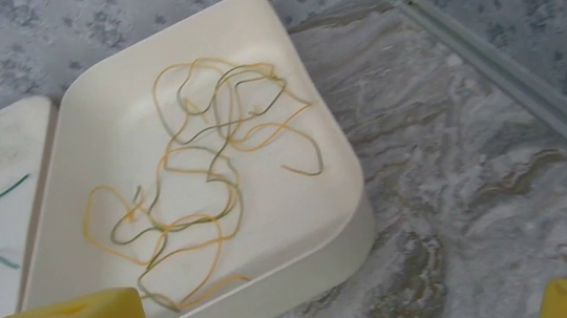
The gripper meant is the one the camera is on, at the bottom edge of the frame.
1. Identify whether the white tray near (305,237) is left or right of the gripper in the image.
To center on the white tray near (305,237), the arm must translate left.
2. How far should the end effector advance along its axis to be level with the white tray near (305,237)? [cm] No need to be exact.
Measured along the approach axis, the fingertips are short of the white tray near (305,237) by 20 centimeters.
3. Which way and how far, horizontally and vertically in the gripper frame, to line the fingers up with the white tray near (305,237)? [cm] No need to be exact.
The sideways and vertical offset from the gripper's axis to the white tray near (305,237) is 3 centimeters left and 14 centimeters down.
